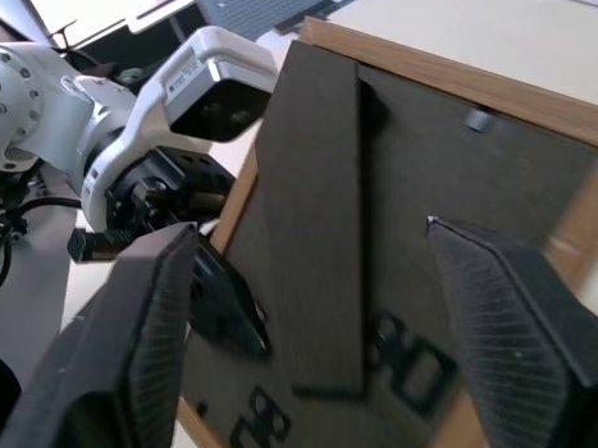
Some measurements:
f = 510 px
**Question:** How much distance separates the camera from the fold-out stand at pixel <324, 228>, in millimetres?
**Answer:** 175 mm, roughly.

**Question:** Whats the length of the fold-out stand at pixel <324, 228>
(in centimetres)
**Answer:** About 12.7 cm.

